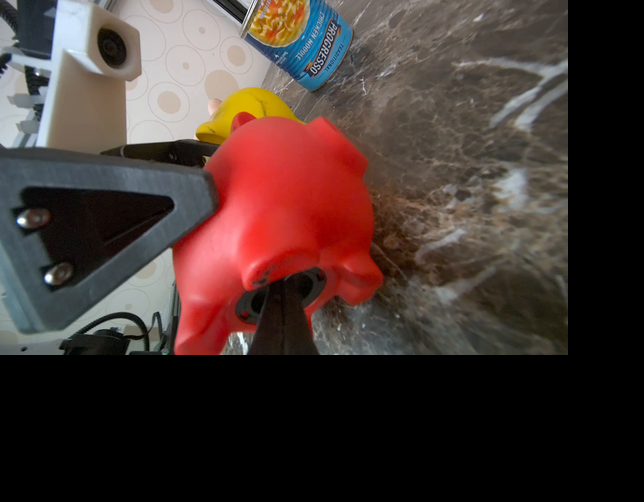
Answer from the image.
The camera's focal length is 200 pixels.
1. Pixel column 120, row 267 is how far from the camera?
76 mm
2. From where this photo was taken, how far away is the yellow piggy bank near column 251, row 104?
198 mm
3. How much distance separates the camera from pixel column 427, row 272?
92 mm
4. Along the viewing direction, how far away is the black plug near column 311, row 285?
92 mm
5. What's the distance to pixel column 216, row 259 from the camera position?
72 mm
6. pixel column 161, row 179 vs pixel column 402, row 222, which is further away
Pixel column 402, row 222
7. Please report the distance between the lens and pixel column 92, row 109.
117 mm
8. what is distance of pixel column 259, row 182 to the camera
76 mm
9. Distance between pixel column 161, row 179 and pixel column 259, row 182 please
35 mm
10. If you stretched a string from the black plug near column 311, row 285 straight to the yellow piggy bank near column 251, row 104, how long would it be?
162 mm
